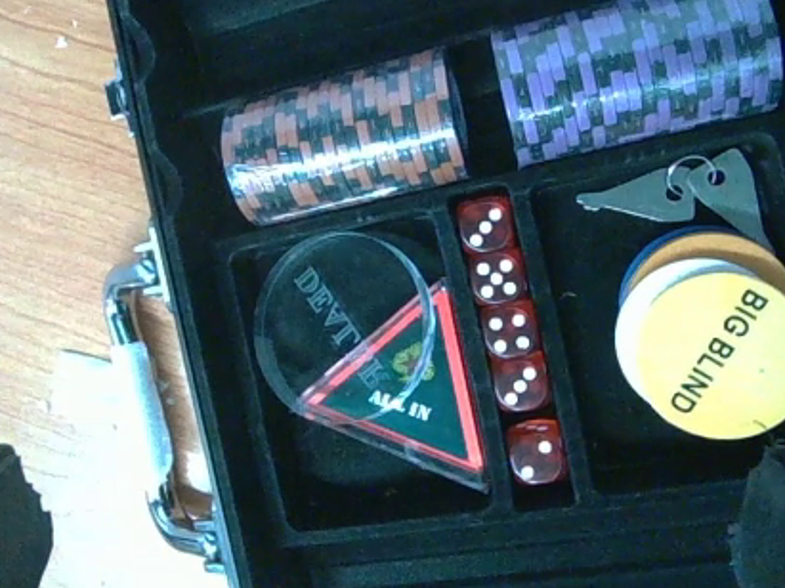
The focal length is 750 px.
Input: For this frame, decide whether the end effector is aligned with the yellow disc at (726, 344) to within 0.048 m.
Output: no
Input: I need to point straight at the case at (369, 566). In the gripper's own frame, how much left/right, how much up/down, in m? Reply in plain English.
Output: Aligning the claw with the case at (369, 566) in the gripper's own frame takes 0.006 m to the left and 0.145 m down.
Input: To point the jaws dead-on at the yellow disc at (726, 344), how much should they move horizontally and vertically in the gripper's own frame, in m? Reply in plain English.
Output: The sideways and vertical offset from the gripper's axis to the yellow disc at (726, 344) is 0.094 m to the right and 0.049 m down.
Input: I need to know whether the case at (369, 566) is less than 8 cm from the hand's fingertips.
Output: no
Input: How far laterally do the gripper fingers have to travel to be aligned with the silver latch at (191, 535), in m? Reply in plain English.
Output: The lateral shift required before the jaws line up with the silver latch at (191, 535) is 0.067 m to the left.
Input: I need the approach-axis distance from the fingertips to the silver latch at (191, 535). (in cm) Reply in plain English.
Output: Looking down the gripper's axis, the fingertips are behind the silver latch at (191, 535) by 11.2 cm.
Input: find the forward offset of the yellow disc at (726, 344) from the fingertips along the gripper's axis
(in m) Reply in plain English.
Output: Along where the gripper points, the separation between its tips and the yellow disc at (726, 344) is 0.102 m.
